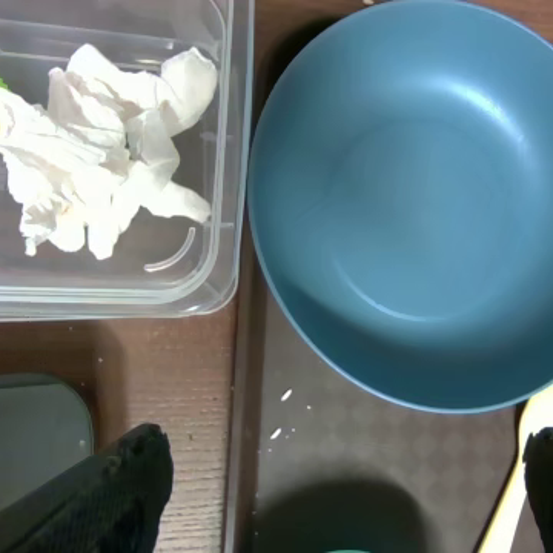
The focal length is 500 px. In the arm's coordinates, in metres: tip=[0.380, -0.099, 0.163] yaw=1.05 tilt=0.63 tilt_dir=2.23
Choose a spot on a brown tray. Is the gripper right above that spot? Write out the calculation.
Brown tray: at (366, 475)
Spot straight below the gripper: (258, 378)
Error right in the image: about 0.058 m
Error up in the image: about -0.051 m
Image right, in the arm's axes = (cos(yaw), sin(yaw)) = (cos(1.05), sin(1.05)) = (0.498, 0.867)
Image up, in the arm's axes = (-sin(yaw), cos(yaw)) = (-0.867, 0.498)
Move = error right * image right + error up * image up = 0.058 * (0.498, 0.867) + (-0.051) * (-0.867, 0.498) = (0.073, 0.025) m
New position = tip + move = (0.380, -0.099) + (0.073, 0.025) = (0.453, -0.074) m
Distance to move = sqrt(0.073^2 + 0.025^2) = 0.077 m
Lined up (within 0.02 m)? 0.077 >= 0.02, so no
